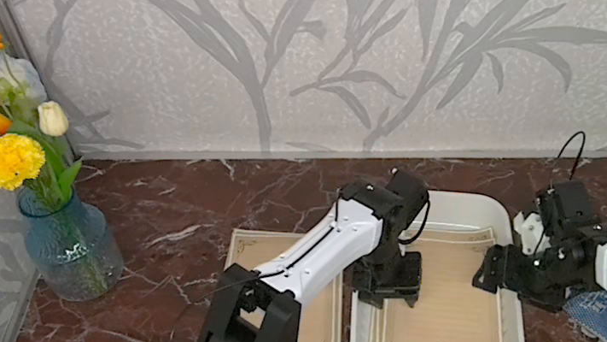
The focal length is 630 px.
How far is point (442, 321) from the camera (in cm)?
99.0
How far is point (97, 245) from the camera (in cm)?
97.5
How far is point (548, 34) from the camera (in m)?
1.075
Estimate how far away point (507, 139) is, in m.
1.253
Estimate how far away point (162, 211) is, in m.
1.149
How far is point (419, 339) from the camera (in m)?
0.971
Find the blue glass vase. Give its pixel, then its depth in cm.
(73, 252), 94.6 cm
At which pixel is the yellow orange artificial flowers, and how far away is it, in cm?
(26, 150), 79.0 cm
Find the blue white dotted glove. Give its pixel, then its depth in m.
(598, 315), 0.990 m
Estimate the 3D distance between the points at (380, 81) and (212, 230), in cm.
40.6
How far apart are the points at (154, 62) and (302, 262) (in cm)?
60.1
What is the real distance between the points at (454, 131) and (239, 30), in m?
0.455
